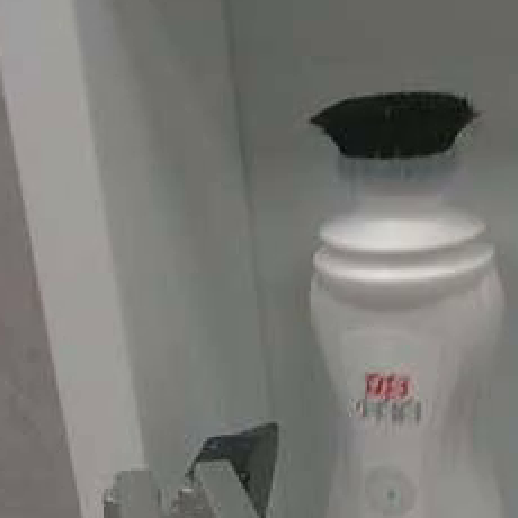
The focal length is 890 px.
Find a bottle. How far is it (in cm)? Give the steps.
Location: (406, 302)
Opposite edges: (311, 309), (501, 309)
Span in the image = 501 - 311 = 190 px
True span ≈ 4.2 cm
Distance from the camera = focal length × true span / span in the image = 890 × 4.2 / 190 = 19.7 cm
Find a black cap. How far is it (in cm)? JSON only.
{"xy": [377, 124], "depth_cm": 18.6}
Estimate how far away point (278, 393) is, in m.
0.267
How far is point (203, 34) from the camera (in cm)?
22.8
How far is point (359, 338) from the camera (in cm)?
19.2
